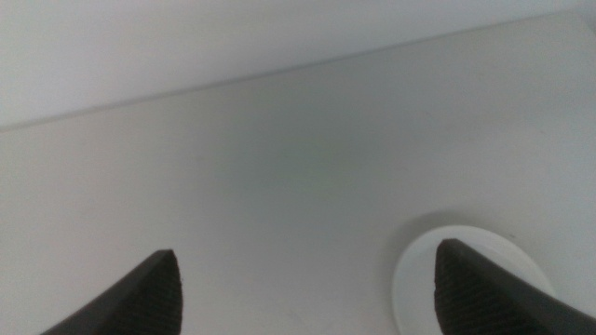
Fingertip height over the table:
372 millimeters
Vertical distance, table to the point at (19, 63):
118 millimeters
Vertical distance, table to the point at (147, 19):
148 millimeters
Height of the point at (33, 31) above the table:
159 millimeters
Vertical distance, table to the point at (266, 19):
115 millimeters
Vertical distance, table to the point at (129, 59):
93 millimeters
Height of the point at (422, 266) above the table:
0 millimeters
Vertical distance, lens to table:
489 millimeters
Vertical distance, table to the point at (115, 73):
75 millimeters
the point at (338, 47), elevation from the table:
39 millimeters
